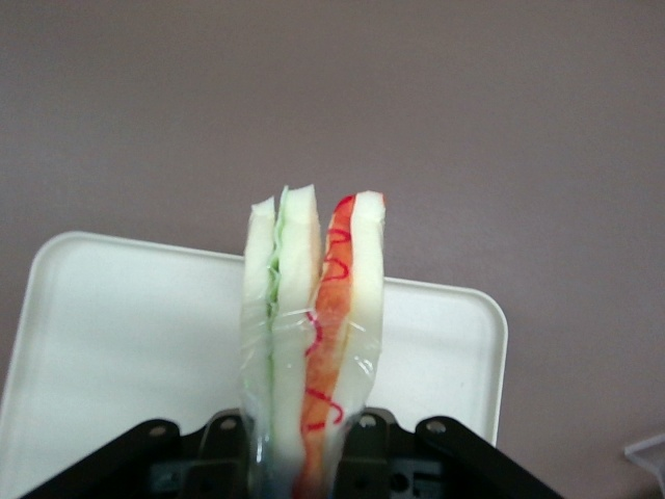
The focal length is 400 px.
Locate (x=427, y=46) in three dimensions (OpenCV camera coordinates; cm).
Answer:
(8.1, -18.1, 35.4)

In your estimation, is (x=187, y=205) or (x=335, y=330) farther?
(x=187, y=205)

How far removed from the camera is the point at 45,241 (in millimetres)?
330

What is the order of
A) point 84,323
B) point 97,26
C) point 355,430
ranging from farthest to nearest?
1. point 97,26
2. point 84,323
3. point 355,430

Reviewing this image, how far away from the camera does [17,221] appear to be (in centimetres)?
33.1

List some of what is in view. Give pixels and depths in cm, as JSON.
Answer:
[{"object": "tray", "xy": [125, 332], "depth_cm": 32.3}, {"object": "sandwich", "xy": [311, 332], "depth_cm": 11.9}]

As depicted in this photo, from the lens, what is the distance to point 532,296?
1.105ft

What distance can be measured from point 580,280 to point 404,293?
6.00 inches

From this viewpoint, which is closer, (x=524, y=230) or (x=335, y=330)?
(x=335, y=330)

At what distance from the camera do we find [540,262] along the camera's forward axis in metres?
0.340

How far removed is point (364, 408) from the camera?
0.382 ft

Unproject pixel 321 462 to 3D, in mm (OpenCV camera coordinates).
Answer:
(-4, 56, 104)

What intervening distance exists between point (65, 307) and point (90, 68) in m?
0.206

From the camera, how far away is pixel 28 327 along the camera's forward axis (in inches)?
12.65

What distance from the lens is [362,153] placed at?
344 mm

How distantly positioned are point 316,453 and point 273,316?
40mm

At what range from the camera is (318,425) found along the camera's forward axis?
10.8 cm

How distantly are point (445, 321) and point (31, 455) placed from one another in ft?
1.136
